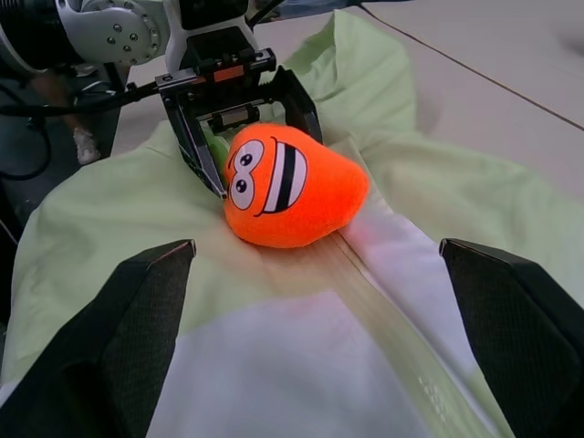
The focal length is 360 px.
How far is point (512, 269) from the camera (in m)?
0.07
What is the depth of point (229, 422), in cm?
13.0
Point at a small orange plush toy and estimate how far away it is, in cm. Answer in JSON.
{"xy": [295, 191], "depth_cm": 17.2}
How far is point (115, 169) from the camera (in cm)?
22.1
